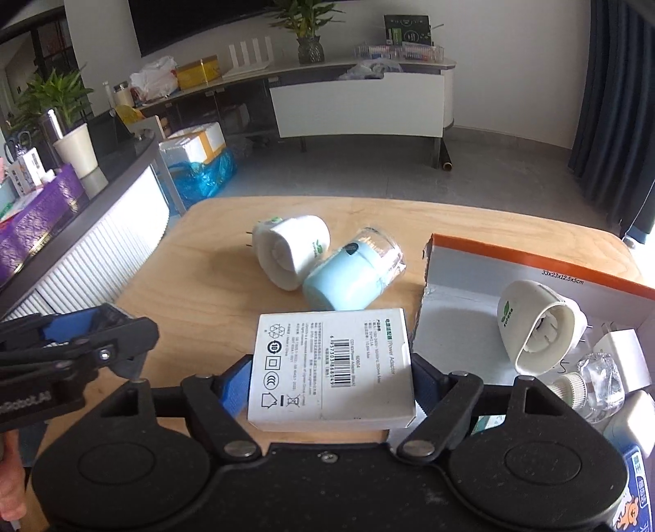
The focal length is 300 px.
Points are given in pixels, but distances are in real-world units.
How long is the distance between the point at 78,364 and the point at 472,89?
1585 mm

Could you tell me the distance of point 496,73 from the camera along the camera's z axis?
38.86 inches

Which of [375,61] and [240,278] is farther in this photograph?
[375,61]

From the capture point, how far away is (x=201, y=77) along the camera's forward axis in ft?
3.676

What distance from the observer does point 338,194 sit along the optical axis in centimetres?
107.4

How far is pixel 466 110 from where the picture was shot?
118.7cm

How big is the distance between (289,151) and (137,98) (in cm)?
87.6

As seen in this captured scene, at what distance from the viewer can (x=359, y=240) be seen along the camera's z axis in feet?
0.716

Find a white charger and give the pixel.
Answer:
(622, 356)

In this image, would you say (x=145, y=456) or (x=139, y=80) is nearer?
(x=145, y=456)

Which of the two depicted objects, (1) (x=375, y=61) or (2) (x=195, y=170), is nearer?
(1) (x=375, y=61)

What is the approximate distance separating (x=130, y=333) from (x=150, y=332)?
0.047 ft

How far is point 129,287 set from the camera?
29.2 cm

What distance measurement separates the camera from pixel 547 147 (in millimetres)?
1160

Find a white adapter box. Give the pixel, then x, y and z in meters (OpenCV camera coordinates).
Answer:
(331, 368), at (0.000, 0.033, 0.118)

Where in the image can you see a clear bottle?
(589, 385)

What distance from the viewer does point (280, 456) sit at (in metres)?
0.055

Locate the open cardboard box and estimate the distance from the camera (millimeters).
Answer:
[450,311], 219 millimeters

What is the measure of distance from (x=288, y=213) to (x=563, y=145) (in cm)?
161.0

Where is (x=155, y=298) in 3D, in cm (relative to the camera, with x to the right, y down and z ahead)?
(-17.7, 1.2, 27.3)

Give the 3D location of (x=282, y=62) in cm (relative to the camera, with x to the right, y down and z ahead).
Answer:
(-22.6, -106.2, 114.7)

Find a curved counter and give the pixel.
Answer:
(102, 229)
